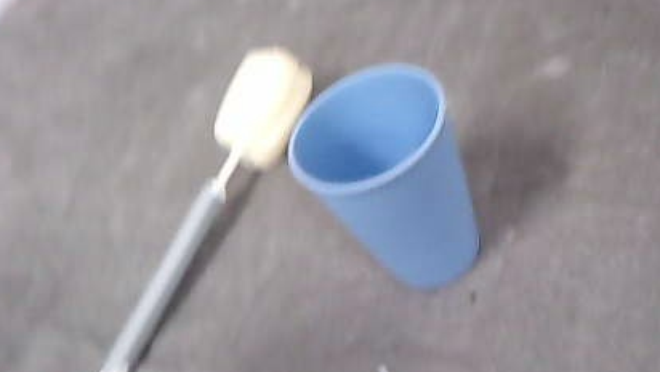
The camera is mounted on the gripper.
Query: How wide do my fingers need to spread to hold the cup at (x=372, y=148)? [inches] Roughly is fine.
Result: 3 in
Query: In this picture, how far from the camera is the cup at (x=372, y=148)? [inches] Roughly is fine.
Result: 16 in
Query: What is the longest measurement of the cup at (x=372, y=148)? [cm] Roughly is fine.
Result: 12 cm
